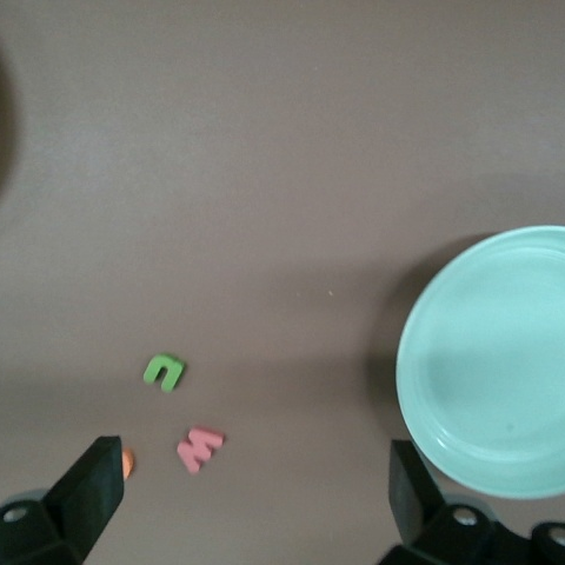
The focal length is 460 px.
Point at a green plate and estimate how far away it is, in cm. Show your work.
Pixel: (531, 359)
Endpoints: (529, 227), (529, 499)
Apparent size = 499 - 227 = 272 px
Real size ≈ 19.9 cm
Depth = focal length × real size / apparent size = 460 × 19.9 / 272 = 33.7 cm
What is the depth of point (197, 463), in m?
0.346
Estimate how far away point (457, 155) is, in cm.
31.9
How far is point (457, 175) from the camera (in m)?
0.321
